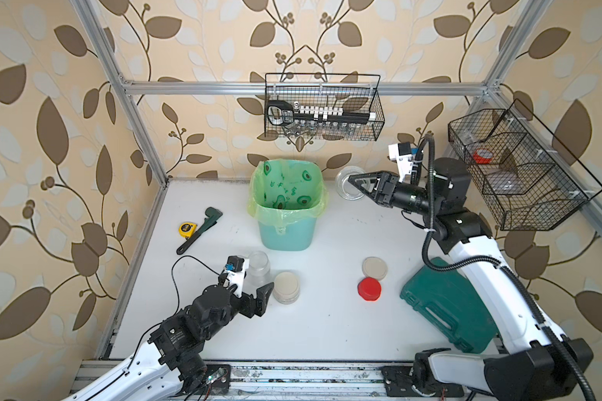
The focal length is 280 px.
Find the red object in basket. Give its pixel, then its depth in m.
(483, 156), 0.817 m
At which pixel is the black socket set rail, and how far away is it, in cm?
(279, 112), 85.4 cm
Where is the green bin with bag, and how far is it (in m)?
(287, 197), 1.043 m
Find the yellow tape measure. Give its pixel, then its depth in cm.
(186, 229), 103.5 cm
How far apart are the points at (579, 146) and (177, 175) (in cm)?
129.5
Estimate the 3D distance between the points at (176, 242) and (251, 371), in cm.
51.1
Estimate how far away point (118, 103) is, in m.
0.958
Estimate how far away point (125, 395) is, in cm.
49.9
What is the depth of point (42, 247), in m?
0.655
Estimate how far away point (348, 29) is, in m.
0.808
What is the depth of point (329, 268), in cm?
96.1
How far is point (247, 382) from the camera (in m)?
0.756
